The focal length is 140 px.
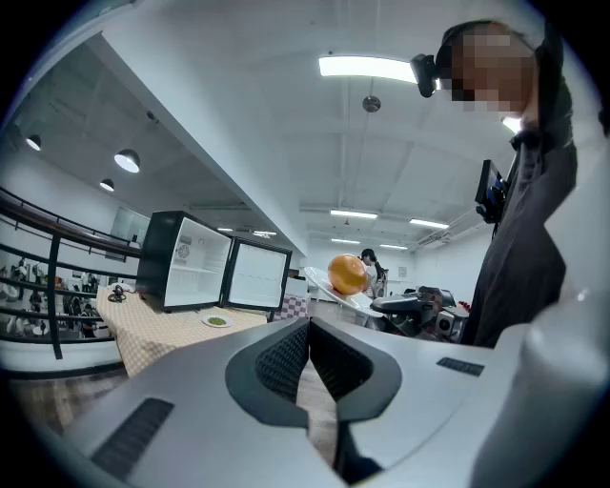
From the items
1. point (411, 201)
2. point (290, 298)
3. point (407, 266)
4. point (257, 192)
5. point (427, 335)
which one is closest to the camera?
point (427, 335)

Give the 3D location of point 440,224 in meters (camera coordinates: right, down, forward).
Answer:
(3.677, -0.575, 3.124)

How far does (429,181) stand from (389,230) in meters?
2.57

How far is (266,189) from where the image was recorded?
2720mm

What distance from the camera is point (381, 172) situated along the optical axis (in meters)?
3.02

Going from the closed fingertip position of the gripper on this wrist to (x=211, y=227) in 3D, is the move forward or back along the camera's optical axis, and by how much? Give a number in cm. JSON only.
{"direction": "forward", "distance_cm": 61.7}

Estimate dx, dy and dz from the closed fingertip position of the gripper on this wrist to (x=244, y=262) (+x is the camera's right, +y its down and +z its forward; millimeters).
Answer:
(-434, 64, 813)

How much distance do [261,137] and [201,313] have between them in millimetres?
2763

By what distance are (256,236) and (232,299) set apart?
5.25 m

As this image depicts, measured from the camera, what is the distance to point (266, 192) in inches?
107.67

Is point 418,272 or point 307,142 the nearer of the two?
point 307,142

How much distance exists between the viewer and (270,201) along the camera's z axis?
116.54 inches

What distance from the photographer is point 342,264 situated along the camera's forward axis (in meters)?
0.23

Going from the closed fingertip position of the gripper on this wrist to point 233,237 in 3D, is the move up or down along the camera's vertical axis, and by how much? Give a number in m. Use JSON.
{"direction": "up", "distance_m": 0.103}

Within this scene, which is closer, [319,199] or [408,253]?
[319,199]

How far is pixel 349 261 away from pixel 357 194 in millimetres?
4264

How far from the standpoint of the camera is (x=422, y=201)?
3485 mm

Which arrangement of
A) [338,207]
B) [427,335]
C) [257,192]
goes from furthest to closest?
[338,207] > [257,192] > [427,335]

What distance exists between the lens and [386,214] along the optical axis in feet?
14.12

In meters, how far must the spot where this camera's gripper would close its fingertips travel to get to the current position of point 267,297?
0.95

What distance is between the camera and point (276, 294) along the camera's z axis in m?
0.99

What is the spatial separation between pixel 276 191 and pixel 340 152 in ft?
5.48

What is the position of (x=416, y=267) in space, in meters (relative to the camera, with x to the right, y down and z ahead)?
(4.629, 0.949, 5.280)

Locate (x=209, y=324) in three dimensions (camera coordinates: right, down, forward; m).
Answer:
(-0.456, 0.369, 0.543)

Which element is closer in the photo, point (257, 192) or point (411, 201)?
point (257, 192)

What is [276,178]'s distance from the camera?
3043 millimetres

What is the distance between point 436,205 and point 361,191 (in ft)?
7.94
